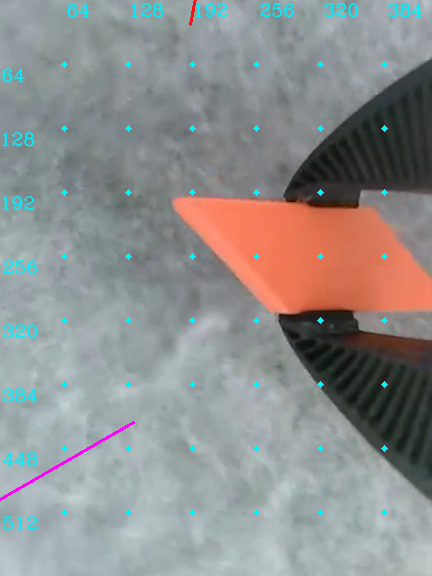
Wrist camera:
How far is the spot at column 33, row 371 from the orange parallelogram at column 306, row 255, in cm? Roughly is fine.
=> ~9 centimetres.
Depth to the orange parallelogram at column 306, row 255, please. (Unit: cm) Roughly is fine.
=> ~12 centimetres.
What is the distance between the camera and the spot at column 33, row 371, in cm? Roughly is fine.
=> ~15 centimetres.
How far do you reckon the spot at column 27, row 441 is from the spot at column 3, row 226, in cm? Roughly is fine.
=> ~7 centimetres.
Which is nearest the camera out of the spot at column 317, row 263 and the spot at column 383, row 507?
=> The spot at column 317, row 263.
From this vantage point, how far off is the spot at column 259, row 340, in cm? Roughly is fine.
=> ~16 centimetres.
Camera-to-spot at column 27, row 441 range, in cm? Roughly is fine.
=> ~15 centimetres.
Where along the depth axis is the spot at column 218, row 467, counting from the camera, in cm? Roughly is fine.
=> ~16 centimetres.
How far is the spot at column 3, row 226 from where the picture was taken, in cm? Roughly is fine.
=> ~15 centimetres.
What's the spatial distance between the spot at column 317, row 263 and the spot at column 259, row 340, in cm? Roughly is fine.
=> ~5 centimetres.
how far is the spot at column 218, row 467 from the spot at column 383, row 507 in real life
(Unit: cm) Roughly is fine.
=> ~6 centimetres.
